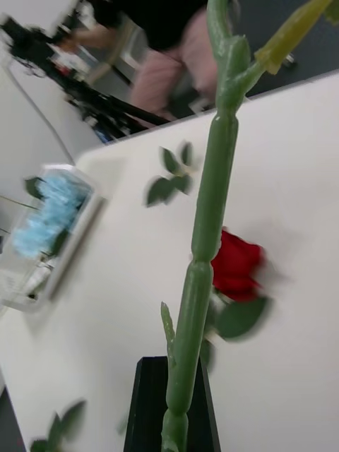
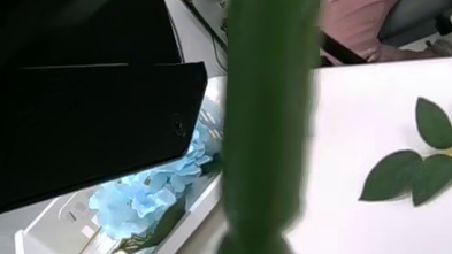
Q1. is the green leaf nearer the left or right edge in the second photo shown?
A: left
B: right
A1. B: right

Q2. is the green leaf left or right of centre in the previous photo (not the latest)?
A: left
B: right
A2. B: right

